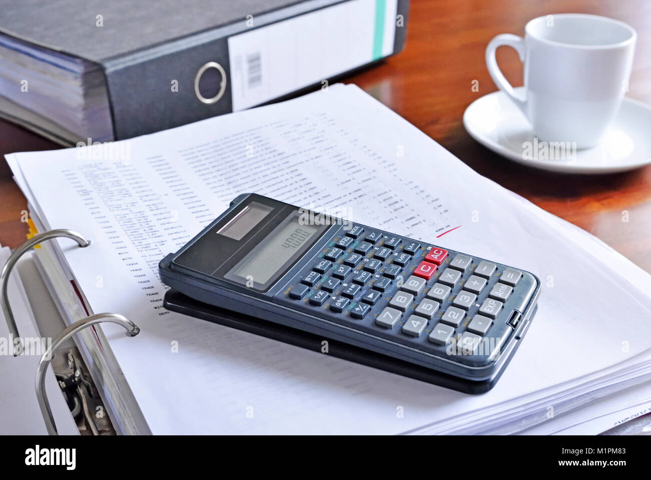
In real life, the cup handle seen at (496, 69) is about 4.5 centimetres long.
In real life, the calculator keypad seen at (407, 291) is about 8.6 centimetres long.
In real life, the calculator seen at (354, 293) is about 13.4 centimetres long.
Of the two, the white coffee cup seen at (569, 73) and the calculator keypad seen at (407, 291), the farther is the white coffee cup.
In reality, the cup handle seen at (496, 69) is 1.9 centimetres wide.
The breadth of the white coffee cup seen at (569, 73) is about 6.6 centimetres.
